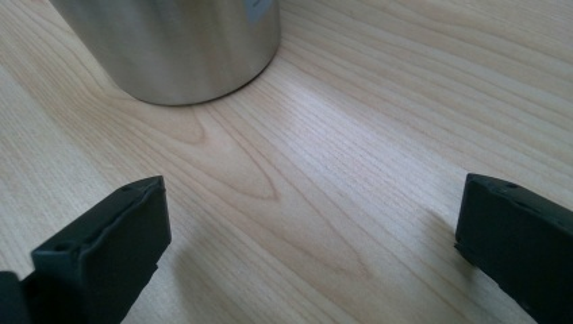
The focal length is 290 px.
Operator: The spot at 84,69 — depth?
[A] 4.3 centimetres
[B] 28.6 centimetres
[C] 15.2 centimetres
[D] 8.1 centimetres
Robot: [C] 15.2 centimetres
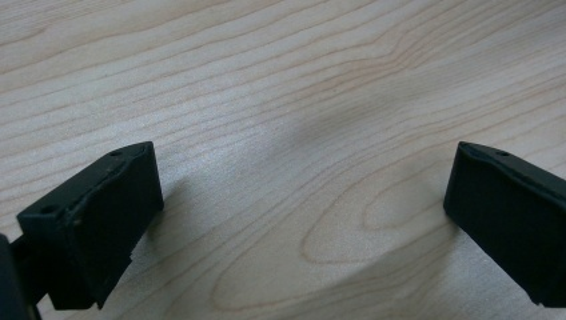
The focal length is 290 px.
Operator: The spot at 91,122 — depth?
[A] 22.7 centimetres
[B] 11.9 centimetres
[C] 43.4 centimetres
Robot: [B] 11.9 centimetres
